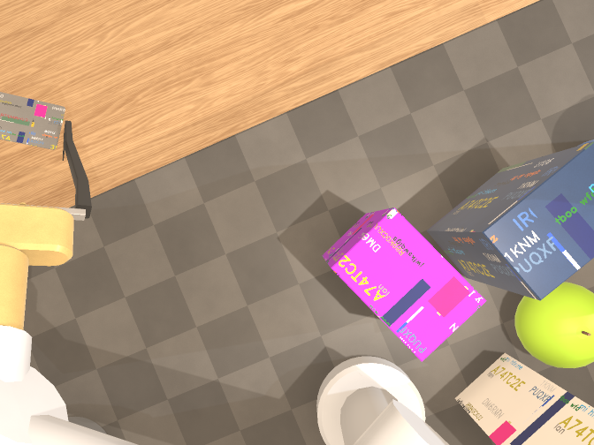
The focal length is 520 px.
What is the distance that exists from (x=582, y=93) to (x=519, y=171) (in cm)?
14.8

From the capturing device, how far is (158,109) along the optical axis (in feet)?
4.501

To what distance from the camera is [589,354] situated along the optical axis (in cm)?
47.3

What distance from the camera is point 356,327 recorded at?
0.544 metres

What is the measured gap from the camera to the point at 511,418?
442 mm

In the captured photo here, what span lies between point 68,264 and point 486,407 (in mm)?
441

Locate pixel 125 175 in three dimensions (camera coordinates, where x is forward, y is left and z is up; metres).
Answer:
(1.371, 0.462, 0.127)

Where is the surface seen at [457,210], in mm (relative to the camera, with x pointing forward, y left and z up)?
(518, -157, 12)

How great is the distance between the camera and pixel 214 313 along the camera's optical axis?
546 mm

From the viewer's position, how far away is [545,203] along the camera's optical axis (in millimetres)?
377

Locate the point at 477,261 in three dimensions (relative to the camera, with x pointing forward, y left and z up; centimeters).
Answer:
(45.2, -15.4, -3.4)

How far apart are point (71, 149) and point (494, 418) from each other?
442 mm

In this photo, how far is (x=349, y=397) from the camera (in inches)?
19.80

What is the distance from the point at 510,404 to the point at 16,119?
50.5cm

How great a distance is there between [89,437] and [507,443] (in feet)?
1.031

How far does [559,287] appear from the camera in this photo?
0.492 m

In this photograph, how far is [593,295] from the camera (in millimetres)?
488

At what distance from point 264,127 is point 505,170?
245 mm
